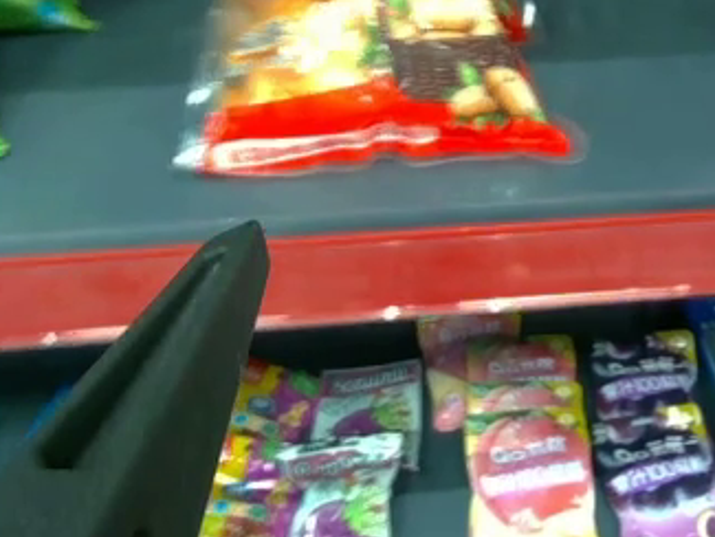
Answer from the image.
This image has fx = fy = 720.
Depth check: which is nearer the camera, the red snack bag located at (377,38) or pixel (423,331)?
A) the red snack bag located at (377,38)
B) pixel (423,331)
A) the red snack bag located at (377,38)
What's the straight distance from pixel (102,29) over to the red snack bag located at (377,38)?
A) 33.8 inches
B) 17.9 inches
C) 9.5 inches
C) 9.5 inches
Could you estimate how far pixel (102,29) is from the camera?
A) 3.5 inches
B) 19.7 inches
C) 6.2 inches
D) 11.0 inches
B) 19.7 inches
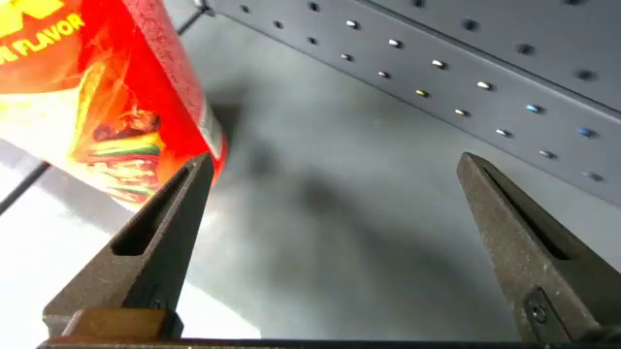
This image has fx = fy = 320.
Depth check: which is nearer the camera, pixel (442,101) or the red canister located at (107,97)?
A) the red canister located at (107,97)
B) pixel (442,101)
A) the red canister located at (107,97)
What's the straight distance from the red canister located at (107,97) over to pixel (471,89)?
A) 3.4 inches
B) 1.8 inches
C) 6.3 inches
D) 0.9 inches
C) 6.3 inches
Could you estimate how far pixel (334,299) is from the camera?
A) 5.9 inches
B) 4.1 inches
A) 5.9 inches
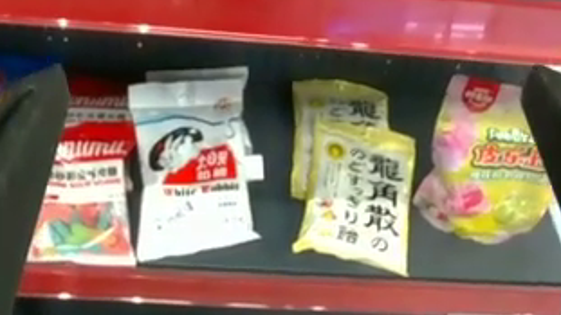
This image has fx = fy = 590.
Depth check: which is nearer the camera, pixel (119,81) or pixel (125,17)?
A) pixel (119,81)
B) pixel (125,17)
B) pixel (125,17)
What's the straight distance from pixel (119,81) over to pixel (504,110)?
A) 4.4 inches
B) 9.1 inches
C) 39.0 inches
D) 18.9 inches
D) 18.9 inches
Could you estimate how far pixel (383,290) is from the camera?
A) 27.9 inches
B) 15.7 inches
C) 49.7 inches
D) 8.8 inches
A) 27.9 inches
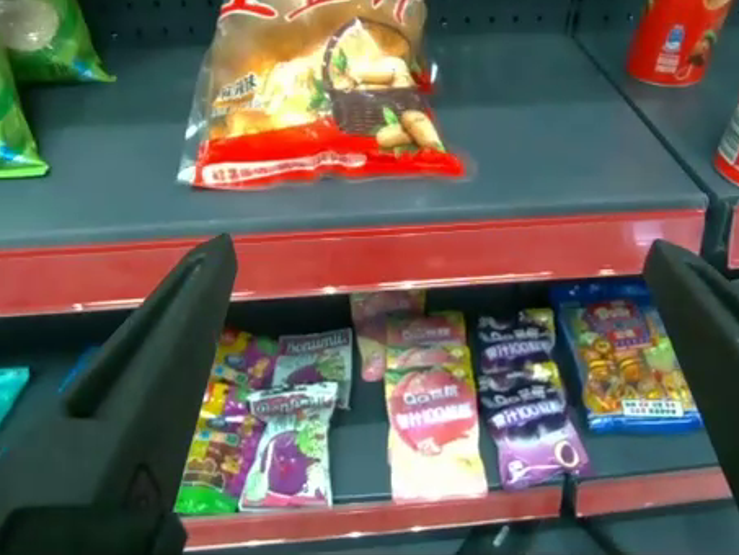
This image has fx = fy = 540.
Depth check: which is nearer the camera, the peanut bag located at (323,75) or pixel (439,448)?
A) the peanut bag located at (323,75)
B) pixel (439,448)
A) the peanut bag located at (323,75)
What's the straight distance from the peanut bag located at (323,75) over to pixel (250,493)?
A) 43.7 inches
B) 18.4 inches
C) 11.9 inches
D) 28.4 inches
B) 18.4 inches
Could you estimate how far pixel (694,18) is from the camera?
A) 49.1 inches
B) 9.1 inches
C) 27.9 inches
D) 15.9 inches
D) 15.9 inches
